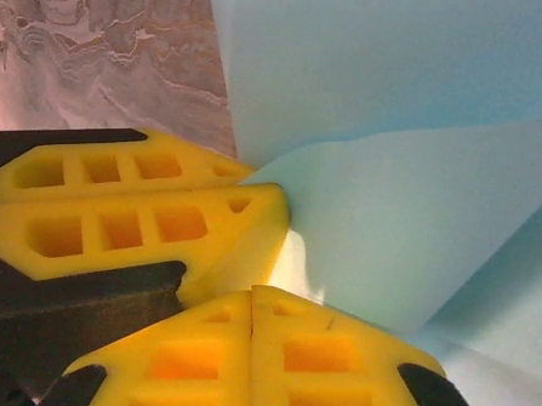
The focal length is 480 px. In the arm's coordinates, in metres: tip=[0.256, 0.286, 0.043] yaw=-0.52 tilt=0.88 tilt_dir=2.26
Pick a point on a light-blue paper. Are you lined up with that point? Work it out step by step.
Light-blue paper: pixel (423, 0)
Where the gripper would land if lowered vertically: (324, 277)
Offset right in the picture ≈ 0.020 m
Offset up in the picture ≈ 0.060 m
Picture right, in the arm's axes = (cos(yaw), sin(yaw)) = (cos(-0.52), sin(-0.52)) = (0.868, -0.497)
Picture up, in the arm's axes = (-sin(yaw), cos(yaw)) = (0.497, 0.868)
Move = offset right × picture right + offset up × picture up = 0.020 × (0.868, -0.497) + 0.060 × (0.497, 0.868) = (0.047, 0.042) m
New position = tip + move = (0.256, 0.286) + (0.047, 0.042) = (0.303, 0.328) m
Distance to move = √(0.047² + 0.042²) = 0.063 m
Lined up (within 0.02 m)? 0.063 ≥ 0.02, so no
